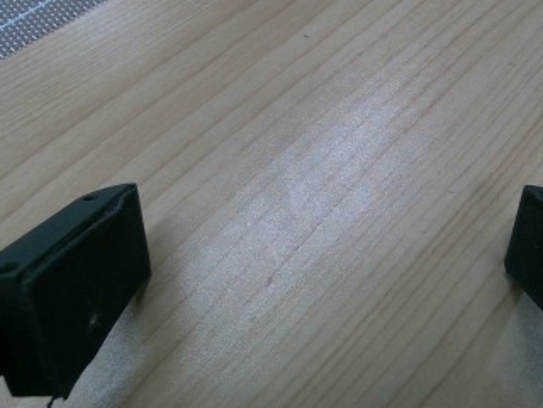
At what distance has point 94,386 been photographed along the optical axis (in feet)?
0.29

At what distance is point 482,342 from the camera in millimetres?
86

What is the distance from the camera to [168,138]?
114mm

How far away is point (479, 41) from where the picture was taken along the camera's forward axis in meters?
0.12

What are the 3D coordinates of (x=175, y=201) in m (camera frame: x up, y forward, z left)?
(0.001, 0.106, 0.027)

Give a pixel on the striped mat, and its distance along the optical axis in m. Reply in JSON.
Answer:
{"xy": [2, 33], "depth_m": 0.134}

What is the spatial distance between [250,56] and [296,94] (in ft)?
0.07

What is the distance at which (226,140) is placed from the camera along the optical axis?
11.3cm

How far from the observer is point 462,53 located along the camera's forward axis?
0.394 ft

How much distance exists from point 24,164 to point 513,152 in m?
0.14

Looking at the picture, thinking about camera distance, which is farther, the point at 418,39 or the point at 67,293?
the point at 418,39

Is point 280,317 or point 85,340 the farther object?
point 280,317

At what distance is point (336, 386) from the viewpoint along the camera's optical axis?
0.09 m

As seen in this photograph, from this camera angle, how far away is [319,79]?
0.12 meters

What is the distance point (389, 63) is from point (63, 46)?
4.34 inches

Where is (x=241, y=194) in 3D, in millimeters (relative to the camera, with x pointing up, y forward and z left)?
(3, 105, 8)

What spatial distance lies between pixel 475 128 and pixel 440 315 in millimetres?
59

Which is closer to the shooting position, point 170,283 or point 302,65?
point 170,283
